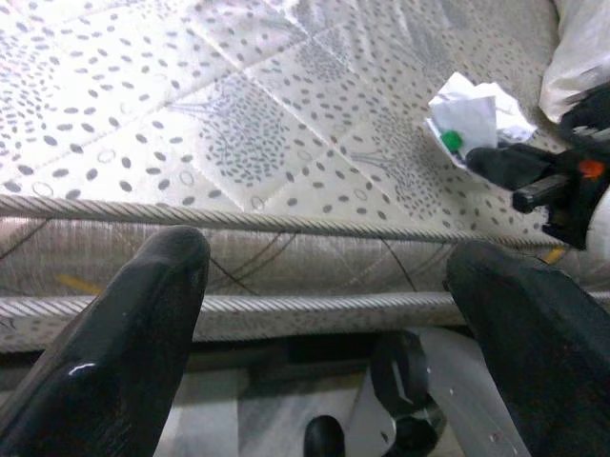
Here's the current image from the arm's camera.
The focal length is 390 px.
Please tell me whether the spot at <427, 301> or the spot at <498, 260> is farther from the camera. The spot at <427, 301>
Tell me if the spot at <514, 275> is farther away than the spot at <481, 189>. No
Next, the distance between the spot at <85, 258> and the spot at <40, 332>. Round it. 12 cm
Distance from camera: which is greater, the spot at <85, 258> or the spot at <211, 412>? The spot at <211, 412>
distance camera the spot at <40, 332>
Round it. 31 cm
